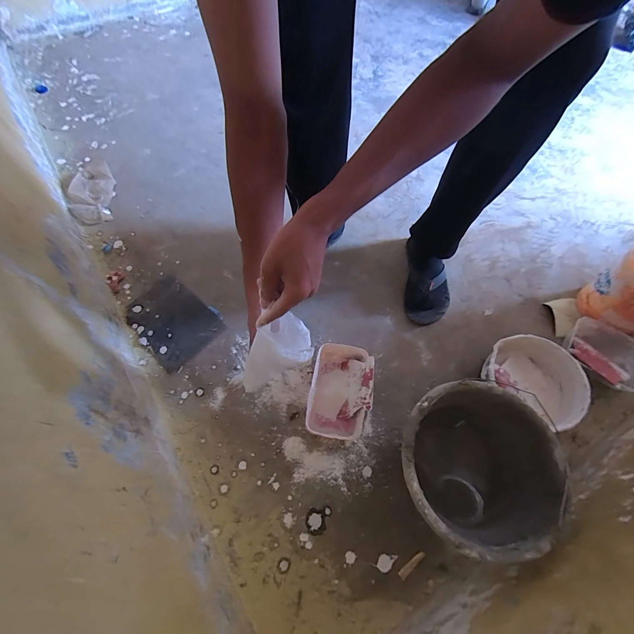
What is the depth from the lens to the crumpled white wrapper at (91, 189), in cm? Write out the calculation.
Edge pixels: (92, 161), (92, 225)
Actual span parallel to the image plane ≈ 19.0 cm
Apparent span = 225 - 161 = 64 px
Focal length ≈ 300 px
Depth = focal length × actual span / apparent span = 300 × 19.0 / 64 = 89.1 cm
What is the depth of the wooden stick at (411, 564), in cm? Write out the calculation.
Edge pixels: (423, 551), (399, 577)
Actual span parallel to the image plane ≈ 6.3 cm
Apparent span = √((423 - 399)² + (577 - 551)²) = 35 px
Depth = focal length × actual span / apparent span = 300 × 6.3 / 35 = 54.0 cm
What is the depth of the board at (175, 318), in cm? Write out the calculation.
Edge pixels: (144, 291), (199, 353)
Actual span parallel to the image plane ≈ 20.4 cm
Apparent span = √((199 - 144)² + (353 - 291)²) = 83 px
Depth = focal length × actual span / apparent span = 300 × 20.4 / 83 = 73.7 cm
